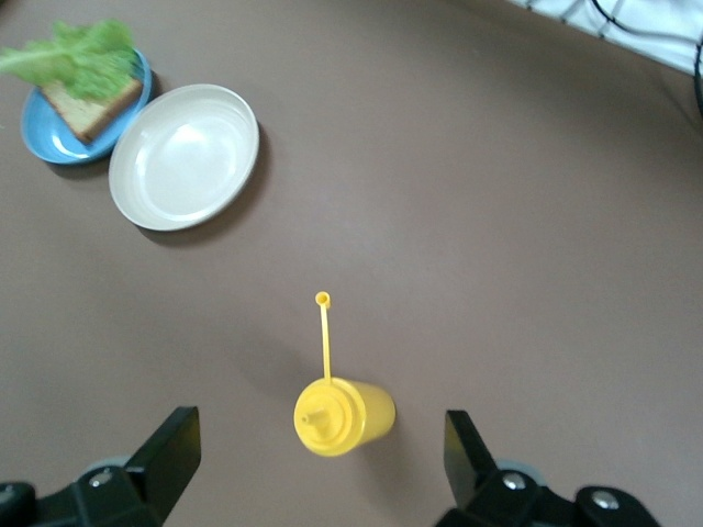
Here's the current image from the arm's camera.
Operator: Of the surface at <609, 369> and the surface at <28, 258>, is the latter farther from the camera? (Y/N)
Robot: Y
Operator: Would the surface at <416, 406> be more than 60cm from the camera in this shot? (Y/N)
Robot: N
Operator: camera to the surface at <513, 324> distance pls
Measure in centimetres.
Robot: 38.8cm
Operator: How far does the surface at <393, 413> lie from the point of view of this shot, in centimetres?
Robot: 38.0cm
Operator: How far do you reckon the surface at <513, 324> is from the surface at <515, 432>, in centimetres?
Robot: 9.3cm
